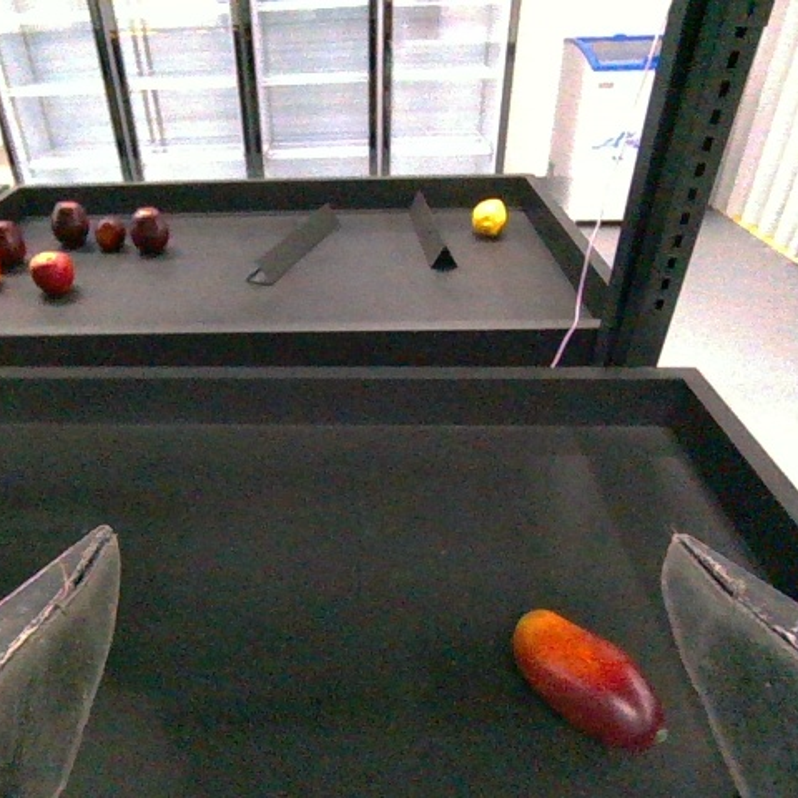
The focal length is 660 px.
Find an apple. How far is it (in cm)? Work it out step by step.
Location: (49, 266)
Opposite edges: (51, 251), (51, 295)
Size in pixels = 295 − 251 = 44 px
Physical size ≈ 7.6 cm
Distance = focal length × physical size / size in pixels = 660 × 7.6 / 44 = 114.0 cm
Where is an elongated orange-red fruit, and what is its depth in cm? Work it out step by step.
Location: (581, 674)
Opposite edges: (558, 712), (620, 650)
Size in pixels = √((620 − 558)² + (712 − 650)²) = 88 px
Physical size ≈ 6.5 cm
Distance = focal length × physical size / size in pixels = 660 × 6.5 / 88 = 48.8 cm
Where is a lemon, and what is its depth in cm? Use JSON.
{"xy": [489, 215], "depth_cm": 134.0}
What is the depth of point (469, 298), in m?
1.106
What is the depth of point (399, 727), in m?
0.498
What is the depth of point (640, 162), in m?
0.725
